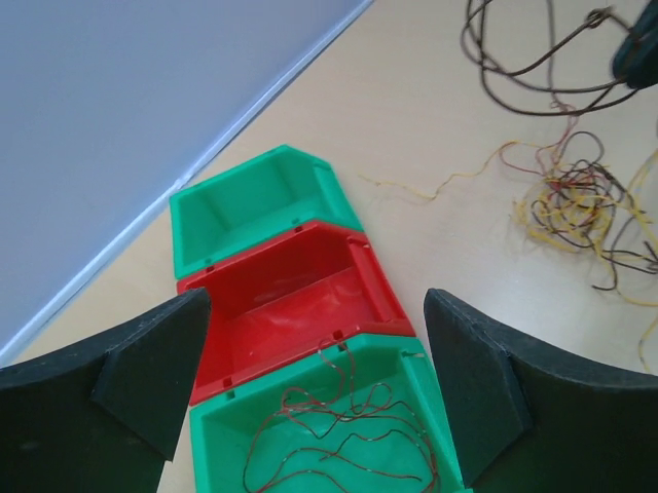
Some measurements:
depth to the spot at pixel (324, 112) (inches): 23
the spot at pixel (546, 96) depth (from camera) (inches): 19
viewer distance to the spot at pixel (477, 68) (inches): 22
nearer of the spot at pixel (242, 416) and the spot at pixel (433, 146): spot at pixel (242, 416)
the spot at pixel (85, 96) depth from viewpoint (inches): 18
